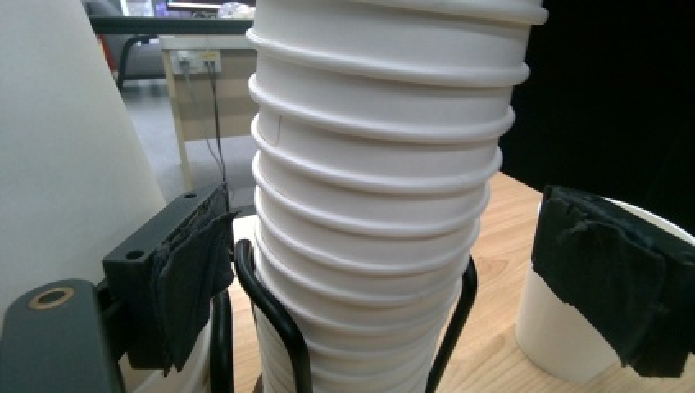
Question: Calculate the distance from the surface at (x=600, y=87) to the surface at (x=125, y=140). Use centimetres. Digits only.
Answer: 121

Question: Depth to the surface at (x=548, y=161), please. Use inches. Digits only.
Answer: 47

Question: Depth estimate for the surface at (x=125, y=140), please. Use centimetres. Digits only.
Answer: 9

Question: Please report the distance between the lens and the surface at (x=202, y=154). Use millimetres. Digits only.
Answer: 1961

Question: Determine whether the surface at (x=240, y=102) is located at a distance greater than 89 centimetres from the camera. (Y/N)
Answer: Y

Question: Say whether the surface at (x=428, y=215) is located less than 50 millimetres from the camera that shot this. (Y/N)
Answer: N

